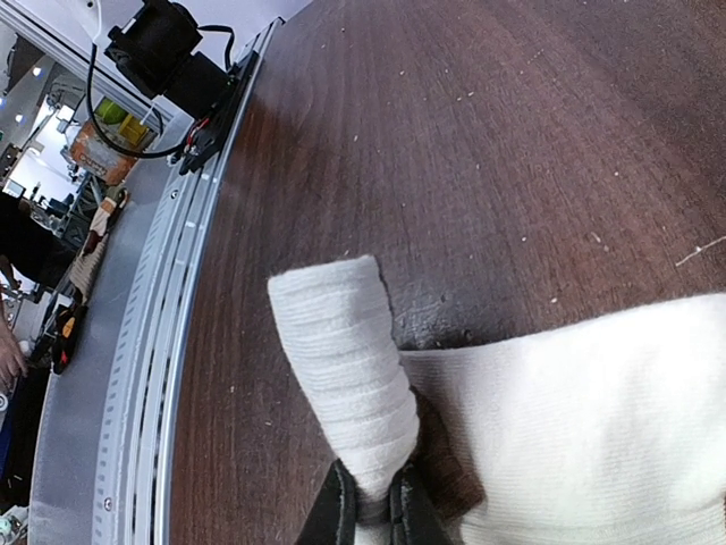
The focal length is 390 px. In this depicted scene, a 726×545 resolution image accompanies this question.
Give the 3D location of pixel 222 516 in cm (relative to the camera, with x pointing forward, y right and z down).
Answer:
(13.2, -6.2, 10.4)

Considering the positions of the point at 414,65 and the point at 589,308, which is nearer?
the point at 589,308

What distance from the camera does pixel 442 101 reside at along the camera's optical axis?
0.156 metres

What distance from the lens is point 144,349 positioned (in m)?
0.241

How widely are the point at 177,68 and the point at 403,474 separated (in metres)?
0.397

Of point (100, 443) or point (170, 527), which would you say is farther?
point (100, 443)

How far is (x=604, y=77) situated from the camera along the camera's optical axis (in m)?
0.109

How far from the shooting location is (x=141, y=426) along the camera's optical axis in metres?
0.204

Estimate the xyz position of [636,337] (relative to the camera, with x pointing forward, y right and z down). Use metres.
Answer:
(0.069, 0.058, 0.015)

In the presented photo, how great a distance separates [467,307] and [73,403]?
0.457m

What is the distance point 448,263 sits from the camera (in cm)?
12.0

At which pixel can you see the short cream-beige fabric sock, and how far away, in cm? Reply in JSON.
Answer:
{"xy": [339, 362], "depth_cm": 7.8}

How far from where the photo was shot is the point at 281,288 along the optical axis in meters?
0.080

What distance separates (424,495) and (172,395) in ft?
0.581

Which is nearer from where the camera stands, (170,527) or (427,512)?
(427,512)

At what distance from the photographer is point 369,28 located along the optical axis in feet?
0.802

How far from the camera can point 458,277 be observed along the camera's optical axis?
11.6cm

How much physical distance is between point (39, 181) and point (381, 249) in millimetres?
3393
